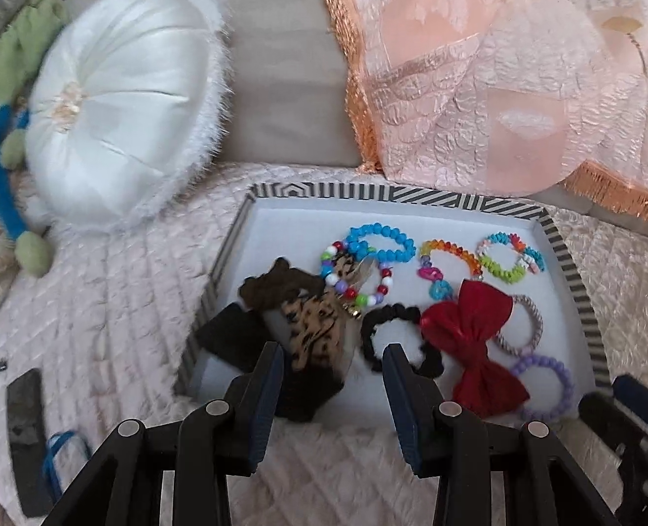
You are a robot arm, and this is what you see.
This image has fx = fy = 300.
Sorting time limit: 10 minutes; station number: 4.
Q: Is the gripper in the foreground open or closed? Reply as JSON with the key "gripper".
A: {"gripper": "open"}
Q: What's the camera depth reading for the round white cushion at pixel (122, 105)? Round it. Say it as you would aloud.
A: twenty-five centimetres
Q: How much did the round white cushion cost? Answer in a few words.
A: Can't tell from the photo.
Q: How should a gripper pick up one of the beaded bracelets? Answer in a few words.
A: Gently, without pulling the beads.
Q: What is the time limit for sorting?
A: The time limit for sorting is 10 minutes.
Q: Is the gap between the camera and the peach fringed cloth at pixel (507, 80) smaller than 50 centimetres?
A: yes
